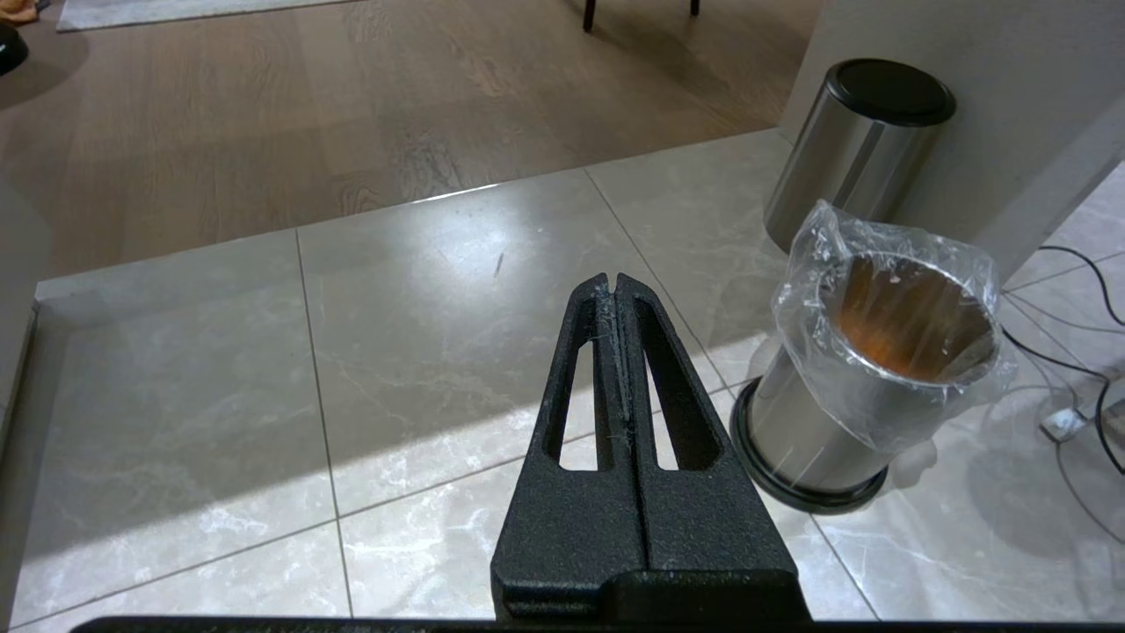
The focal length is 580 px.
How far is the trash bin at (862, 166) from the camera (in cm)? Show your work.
True span ~ 19.8 cm
Opposite edges: (802, 129), (902, 191)
Span in pixels = sqrt((902 - 802)**2 + (191 - 129)**2) = 118 px
Depth = focal length * true span / span in pixels = 580 * 19.8 / 118 = 97.3 cm
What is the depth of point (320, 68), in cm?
155.6
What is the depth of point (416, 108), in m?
1.441
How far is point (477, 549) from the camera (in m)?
0.746
